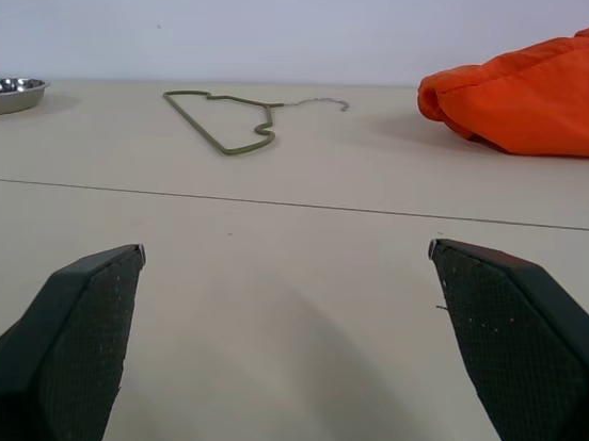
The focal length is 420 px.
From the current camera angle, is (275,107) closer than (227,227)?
No

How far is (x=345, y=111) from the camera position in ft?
1.621

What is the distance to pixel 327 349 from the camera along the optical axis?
0.477ft

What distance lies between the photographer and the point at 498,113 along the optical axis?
334mm

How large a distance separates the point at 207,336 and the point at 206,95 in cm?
47.4

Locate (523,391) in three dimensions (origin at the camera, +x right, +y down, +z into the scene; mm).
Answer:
(37, 28, 69)

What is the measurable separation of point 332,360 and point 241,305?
4.6 cm

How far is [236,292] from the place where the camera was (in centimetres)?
17.7

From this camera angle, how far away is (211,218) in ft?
0.810

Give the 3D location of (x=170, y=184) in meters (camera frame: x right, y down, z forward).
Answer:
(-0.087, -0.025, 0.288)

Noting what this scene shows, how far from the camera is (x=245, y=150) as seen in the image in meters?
0.351

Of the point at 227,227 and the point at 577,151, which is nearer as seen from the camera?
the point at 227,227

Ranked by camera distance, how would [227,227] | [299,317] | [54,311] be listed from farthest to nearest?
[227,227]
[299,317]
[54,311]

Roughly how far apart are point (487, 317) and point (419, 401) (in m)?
0.055

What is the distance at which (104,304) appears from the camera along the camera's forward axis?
0.075 metres

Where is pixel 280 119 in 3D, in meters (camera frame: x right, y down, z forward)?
(-0.016, -0.108, 0.453)

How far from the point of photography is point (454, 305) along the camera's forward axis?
3.71 inches

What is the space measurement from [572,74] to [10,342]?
39.6 centimetres

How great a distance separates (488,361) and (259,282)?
11.7 centimetres

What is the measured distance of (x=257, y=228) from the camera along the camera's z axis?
0.771ft

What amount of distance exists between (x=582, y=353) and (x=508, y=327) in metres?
0.014

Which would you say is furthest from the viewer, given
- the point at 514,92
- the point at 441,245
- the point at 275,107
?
the point at 275,107

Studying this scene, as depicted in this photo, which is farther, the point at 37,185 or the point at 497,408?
the point at 37,185
